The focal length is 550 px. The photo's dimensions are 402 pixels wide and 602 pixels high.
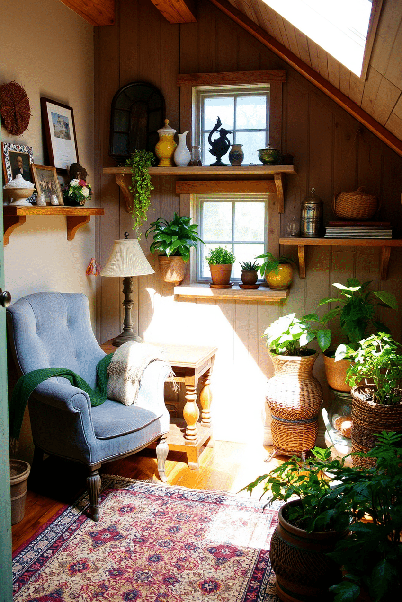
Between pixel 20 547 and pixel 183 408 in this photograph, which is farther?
pixel 183 408

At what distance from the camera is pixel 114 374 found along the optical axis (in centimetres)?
305

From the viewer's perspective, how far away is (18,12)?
9.30 feet

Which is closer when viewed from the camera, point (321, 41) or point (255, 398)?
point (321, 41)

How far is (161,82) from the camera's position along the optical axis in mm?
3545

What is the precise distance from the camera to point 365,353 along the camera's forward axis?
267 centimetres

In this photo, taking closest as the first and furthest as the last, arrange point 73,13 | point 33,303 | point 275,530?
point 275,530 < point 33,303 < point 73,13

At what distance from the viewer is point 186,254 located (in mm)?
3441

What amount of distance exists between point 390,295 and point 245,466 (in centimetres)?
129

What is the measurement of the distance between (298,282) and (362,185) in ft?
2.30

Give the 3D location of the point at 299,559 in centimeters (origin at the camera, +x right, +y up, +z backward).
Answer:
(34, -91, -194)

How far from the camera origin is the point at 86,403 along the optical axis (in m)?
2.54

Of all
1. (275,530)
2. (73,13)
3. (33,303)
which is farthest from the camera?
(73,13)

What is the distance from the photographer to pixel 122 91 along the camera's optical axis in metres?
3.58

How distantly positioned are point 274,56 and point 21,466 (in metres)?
2.72

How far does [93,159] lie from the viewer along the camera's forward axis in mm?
3708

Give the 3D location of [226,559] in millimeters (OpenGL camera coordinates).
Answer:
(107, -1080, -2323)

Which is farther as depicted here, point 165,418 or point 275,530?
point 165,418

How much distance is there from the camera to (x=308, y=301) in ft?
11.3

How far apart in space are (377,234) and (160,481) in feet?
5.96

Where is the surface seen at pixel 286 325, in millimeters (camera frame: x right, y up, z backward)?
(490, -140, -3137)

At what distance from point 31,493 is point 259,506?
1177 millimetres

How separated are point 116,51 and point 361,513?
3186mm
